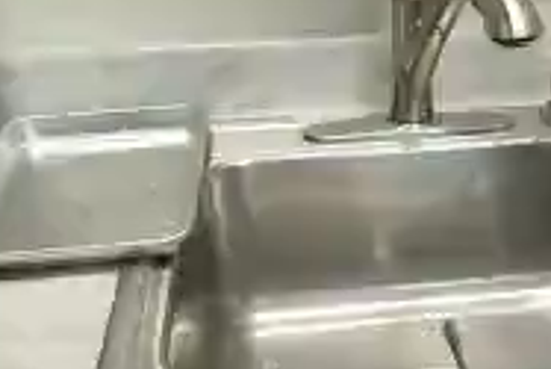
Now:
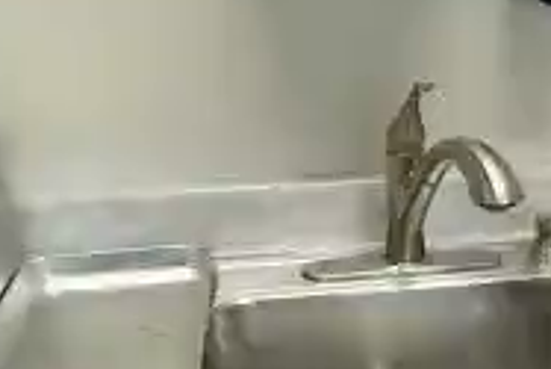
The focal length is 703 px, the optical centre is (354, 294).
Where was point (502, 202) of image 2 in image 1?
[520, 36]
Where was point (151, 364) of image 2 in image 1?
[143, 218]
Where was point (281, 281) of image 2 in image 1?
[280, 143]
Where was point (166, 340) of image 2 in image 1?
[158, 197]
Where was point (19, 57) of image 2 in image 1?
out of view
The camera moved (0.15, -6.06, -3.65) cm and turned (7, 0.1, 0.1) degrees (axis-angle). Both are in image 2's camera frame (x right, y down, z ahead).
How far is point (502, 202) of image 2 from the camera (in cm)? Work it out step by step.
Same point in image 1: (520, 36)
Lens distortion: small
Without the rotation = (520, 36) rotated by (-7, -0.1, -0.1) degrees = (512, 130)
Shift in y = 130 - 202 = -72 px
Pixels from centre = 130 - 294 = -164 px
Depth = (focal length × move down - pixels from centre × move ahead) / shift = (703 × (-6.06) - (-164) × (-3.65)) / (-72) = (-4260.18 - 598.6) / (-72) = -4858.78 / (-72) = 67.5 cm
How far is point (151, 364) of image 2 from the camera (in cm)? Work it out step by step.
Same point in image 1: (143, 218)
Lens distortion: small
Without the rotation = (143, 218) rotated by (-7, -0.1, -0.1) degrees = (143, 305)
Shift in y = 305 - 364 = -59 px
Pixels from centre = 305 - 294 = 11 px
Depth = (focal length × move down - pixels from centre × move ahead) / shift = (703 × (-6.06) - 11 × (-3.65)) / (-59) = (-4260.18 - (-40.15)) / (-59) = -4220.03 / (-59) = 71.5 cm
